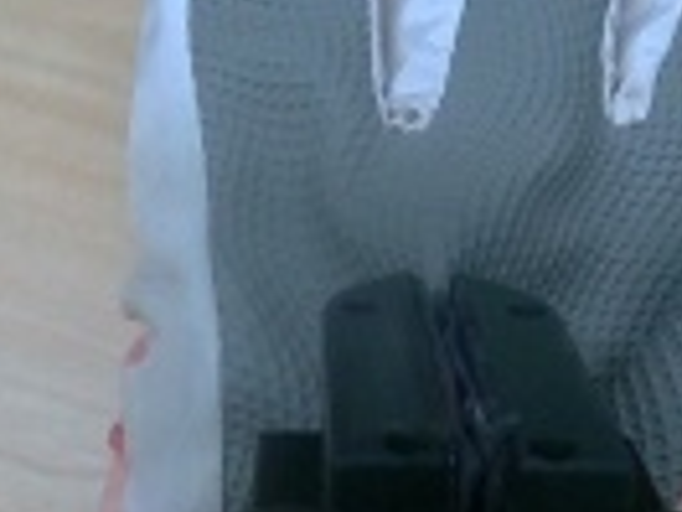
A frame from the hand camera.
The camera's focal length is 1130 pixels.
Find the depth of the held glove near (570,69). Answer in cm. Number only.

13.4

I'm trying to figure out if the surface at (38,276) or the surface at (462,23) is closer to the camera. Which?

surface at (462,23)

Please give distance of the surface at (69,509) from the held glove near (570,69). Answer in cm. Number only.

10.9

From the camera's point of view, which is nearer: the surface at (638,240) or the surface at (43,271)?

surface at (638,240)

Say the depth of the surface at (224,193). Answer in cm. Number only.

12.5

